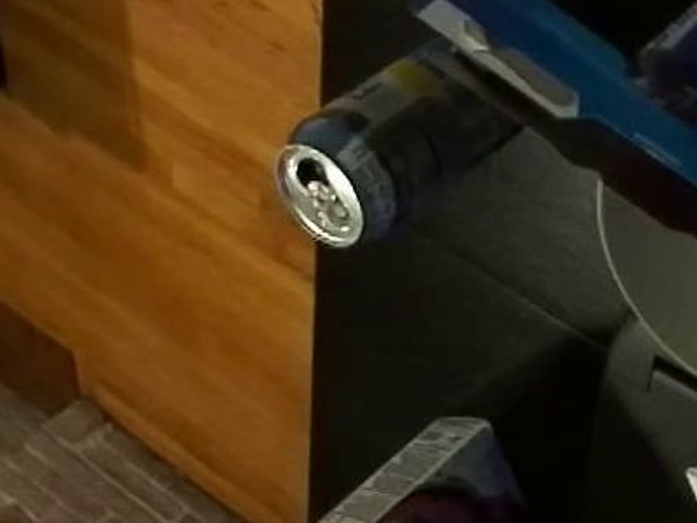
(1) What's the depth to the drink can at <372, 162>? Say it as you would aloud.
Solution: sixty-five centimetres
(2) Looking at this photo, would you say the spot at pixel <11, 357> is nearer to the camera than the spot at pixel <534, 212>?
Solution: no
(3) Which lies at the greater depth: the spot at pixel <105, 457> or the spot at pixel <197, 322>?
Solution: the spot at pixel <105, 457>
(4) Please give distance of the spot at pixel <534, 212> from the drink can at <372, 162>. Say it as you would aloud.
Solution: fifteen centimetres
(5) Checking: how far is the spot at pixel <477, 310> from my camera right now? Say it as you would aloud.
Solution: eighty-five centimetres
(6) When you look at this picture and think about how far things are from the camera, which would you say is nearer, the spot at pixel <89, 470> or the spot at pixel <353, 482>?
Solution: the spot at pixel <353, 482>
